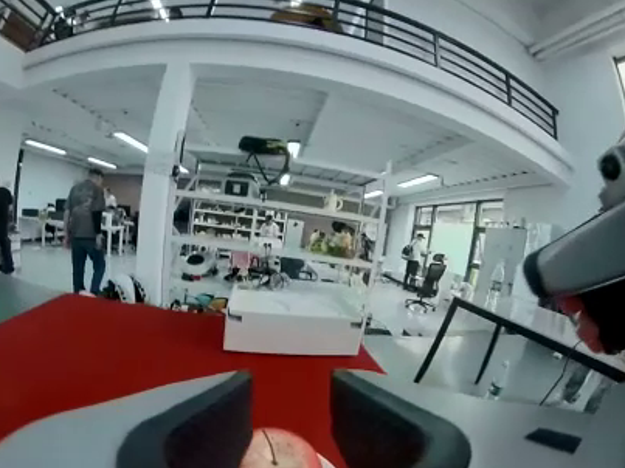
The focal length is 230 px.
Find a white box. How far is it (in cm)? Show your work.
Pixel: (293, 324)
Edges: (226, 314), (364, 321)
Size in the image = √((364 - 226)² + (321 - 314)²) = 138 px
Real size ≈ 24.4 cm
Depth = focal length × real size / size in the image = 230 × 24.4 / 138 = 40.7 cm
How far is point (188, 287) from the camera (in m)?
2.04
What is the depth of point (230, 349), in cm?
38.5
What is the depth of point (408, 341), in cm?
225.7
